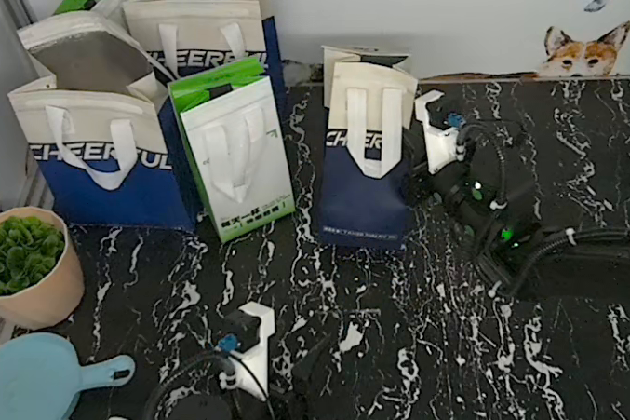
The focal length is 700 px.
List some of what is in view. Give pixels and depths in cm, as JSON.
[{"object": "front blue white bag", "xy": [188, 26], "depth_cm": 99.1}, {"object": "back left blue bag", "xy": [106, 134], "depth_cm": 88.2}, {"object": "potted green plant", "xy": [21, 265], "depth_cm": 89.5}]
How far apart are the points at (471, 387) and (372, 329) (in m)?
0.150
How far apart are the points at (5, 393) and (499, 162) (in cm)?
69.4
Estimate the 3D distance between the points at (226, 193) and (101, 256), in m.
0.248
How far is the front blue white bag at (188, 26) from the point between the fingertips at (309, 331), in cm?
46.9
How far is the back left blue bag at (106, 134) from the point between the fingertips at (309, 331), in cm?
35.9
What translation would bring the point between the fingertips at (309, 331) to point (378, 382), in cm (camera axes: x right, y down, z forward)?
8.1, 9.3, 10.5
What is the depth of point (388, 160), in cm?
88.6
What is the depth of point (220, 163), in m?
0.888
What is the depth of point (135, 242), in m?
1.040
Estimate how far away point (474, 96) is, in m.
1.232
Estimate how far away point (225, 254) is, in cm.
102.3
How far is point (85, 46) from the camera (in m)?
0.929
